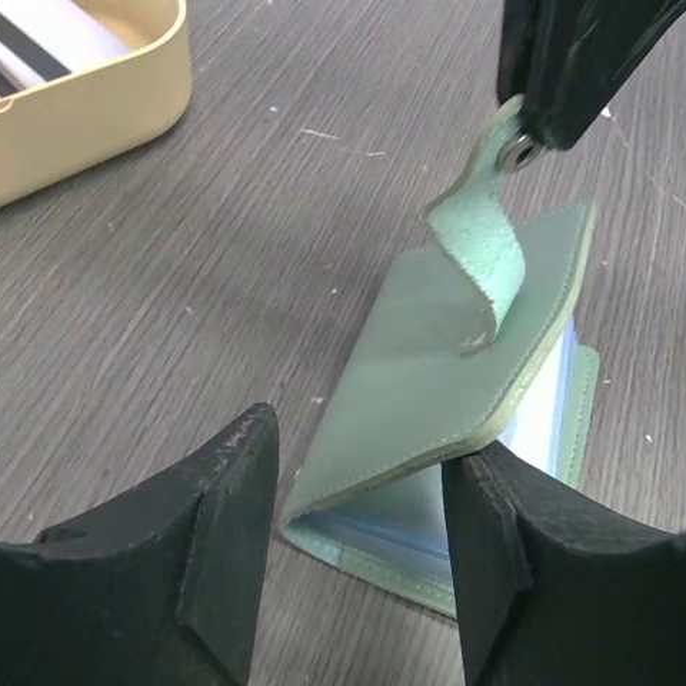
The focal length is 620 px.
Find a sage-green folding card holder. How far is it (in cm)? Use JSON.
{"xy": [388, 413], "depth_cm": 15.1}
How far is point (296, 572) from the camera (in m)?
0.170
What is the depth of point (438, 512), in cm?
17.7
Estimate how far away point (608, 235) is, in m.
0.258
